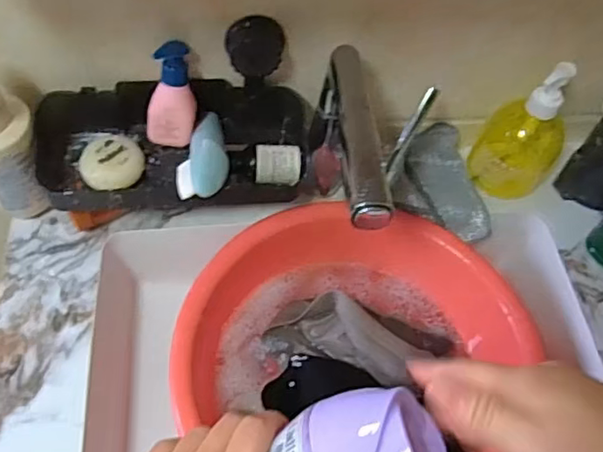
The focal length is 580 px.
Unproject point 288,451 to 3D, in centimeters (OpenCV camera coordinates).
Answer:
(-0.7, 11.7, 30.6)

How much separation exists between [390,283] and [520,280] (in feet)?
0.511

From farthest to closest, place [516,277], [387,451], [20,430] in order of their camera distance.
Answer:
[516,277] > [20,430] > [387,451]

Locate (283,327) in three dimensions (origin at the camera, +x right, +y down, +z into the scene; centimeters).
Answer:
(-2.2, 11.7, 67.5)

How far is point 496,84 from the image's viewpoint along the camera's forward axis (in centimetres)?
68.5

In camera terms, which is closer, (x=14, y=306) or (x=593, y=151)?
(x=14, y=306)

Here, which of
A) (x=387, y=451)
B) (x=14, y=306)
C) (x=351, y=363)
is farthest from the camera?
(x=351, y=363)

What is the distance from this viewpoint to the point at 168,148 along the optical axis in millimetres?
594

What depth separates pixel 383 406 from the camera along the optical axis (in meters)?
0.299

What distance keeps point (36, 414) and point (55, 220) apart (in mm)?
219

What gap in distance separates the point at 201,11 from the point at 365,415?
40.7 centimetres

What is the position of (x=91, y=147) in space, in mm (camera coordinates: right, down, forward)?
(-215, -80, 583)

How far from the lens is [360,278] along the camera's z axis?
72.0 centimetres

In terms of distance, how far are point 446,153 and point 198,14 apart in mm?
343

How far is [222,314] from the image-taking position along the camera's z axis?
642mm

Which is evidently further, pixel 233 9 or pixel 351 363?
pixel 351 363

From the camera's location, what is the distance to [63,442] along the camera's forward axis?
0.517 meters

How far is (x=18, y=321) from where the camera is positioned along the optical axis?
574 mm

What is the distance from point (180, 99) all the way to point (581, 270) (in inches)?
18.88

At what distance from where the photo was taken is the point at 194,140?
1.887ft

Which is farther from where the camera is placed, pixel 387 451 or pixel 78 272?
pixel 78 272

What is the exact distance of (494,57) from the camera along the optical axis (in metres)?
0.656

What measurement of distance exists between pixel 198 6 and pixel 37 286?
32.9cm
